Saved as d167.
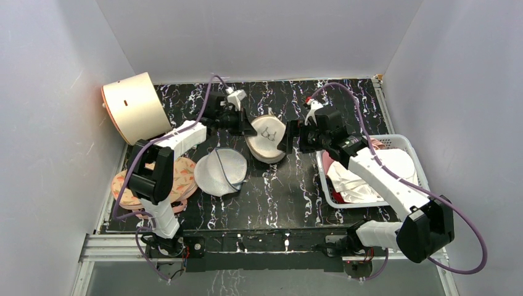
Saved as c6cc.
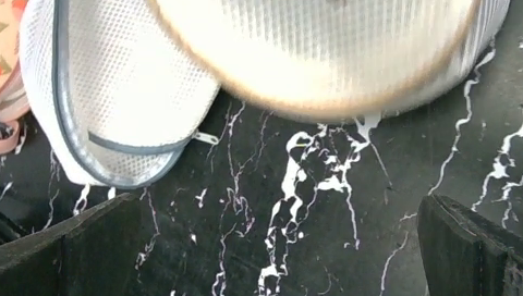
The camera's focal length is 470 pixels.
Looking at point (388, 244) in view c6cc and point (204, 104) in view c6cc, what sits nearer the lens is point (388, 244) in view c6cc.
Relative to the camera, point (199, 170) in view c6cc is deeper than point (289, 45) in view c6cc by 6 in.
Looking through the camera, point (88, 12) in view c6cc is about 15 in away.
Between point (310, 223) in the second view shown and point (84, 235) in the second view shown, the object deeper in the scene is point (310, 223) in the second view shown.
